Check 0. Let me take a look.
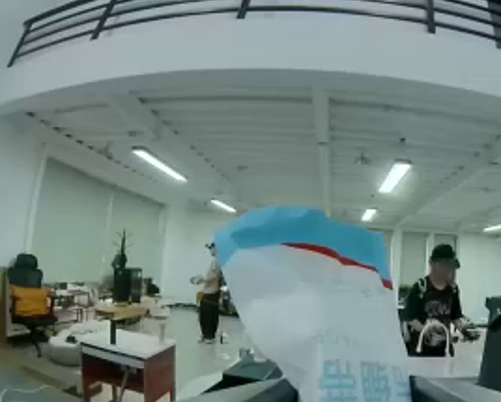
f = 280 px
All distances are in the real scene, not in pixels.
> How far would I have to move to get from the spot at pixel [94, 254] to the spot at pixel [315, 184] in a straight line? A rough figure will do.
The spot at pixel [94, 254] and the spot at pixel [315, 184] are 4.5 metres apart.
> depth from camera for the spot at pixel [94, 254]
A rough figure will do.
In camera coordinates, the spot at pixel [94, 254] has a depth of 5.7 metres.
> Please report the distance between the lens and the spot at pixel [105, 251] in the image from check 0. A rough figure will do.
The z-distance from the camera to the spot at pixel [105, 251] in the image from check 0 is 6.0 metres.
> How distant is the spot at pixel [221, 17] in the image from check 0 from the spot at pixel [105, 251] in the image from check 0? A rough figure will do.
The 3D distance between the spot at pixel [105, 251] in the image from check 0 and the spot at pixel [221, 17] in the image from check 0 comes to 5.1 metres.
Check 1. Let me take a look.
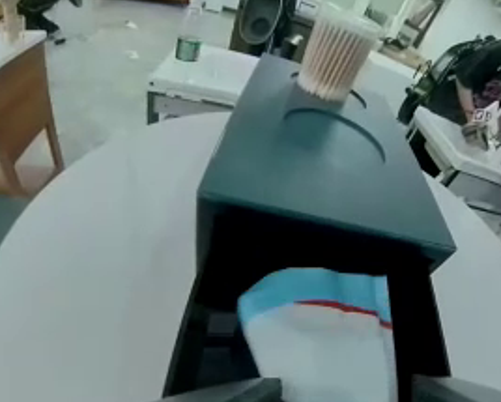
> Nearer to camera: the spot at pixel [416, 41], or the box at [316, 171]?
Of the box at [316, 171] and the spot at pixel [416, 41], the one nearer the lens is the box at [316, 171].
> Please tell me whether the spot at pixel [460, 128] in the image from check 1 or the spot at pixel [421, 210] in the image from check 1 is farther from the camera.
Seen from the camera, of the spot at pixel [460, 128] in the image from check 1 and the spot at pixel [421, 210] in the image from check 1 the further one is the spot at pixel [460, 128] in the image from check 1.
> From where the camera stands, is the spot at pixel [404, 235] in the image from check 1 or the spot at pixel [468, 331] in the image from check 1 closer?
In the comparison between the spot at pixel [404, 235] in the image from check 1 and the spot at pixel [468, 331] in the image from check 1, the closer to the camera is the spot at pixel [404, 235] in the image from check 1.
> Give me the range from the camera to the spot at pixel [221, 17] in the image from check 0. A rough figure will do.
The spot at pixel [221, 17] in the image from check 0 has a depth from the camera of 2.6 metres.
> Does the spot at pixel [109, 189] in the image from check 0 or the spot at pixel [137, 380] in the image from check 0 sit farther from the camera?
Of the pair the spot at pixel [109, 189] in the image from check 0 and the spot at pixel [137, 380] in the image from check 0, the one farther out is the spot at pixel [109, 189] in the image from check 0.
